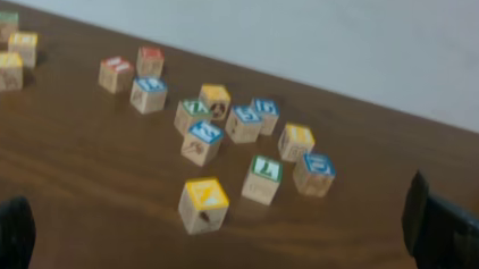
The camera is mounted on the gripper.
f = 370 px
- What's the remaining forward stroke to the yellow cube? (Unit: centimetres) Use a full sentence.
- Looking down the gripper's axis, the fingertips are behind the yellow cube by 16.3 cm.
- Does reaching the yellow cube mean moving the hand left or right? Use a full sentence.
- To line up with the yellow cube, the gripper must shift left.
